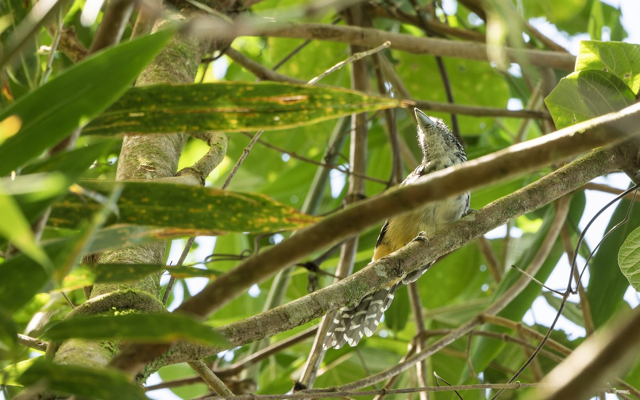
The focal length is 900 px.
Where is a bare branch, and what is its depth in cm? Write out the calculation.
Pixel: (375, 39)
Opposite edges: (192, 23), (573, 58)
Apparent span = sqrt((573 - 192)**2 + (58 - 23)**2) = 383 px
True span ~ 32.0 cm
Depth = focal length * true span / apparent span = 900 * 32.0 / 383 = 75.2 cm
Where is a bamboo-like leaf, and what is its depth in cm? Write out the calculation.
Pixel: (229, 108)
Opposite edges: (86, 128), (398, 100)
Apparent span = sqrt((398 - 86)**2 + (128 - 100)**2) = 313 px
True span ~ 16.6 cm
Depth = focal length * true span / apparent span = 900 * 16.6 / 313 = 47.7 cm
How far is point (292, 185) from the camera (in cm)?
92.8
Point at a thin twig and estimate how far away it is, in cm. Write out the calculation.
Pixel: (351, 191)
Opposite edges: (312, 386), (361, 9)
Apparent span = sqrt((361 - 312)**2 + (386 - 9)**2) = 380 px
True span ~ 34.2 cm
Depth = focal length * true span / apparent span = 900 * 34.2 / 380 = 81.0 cm
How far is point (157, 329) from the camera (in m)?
0.41
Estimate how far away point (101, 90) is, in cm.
44.0
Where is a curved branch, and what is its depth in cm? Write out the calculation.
Pixel: (414, 255)
Opposite edges: (164, 360), (634, 152)
Apparent span = sqrt((634 - 164)**2 + (360 - 152)**2) = 514 px
True span ~ 30.9 cm
Depth = focal length * true span / apparent span = 900 * 30.9 / 514 = 54.1 cm
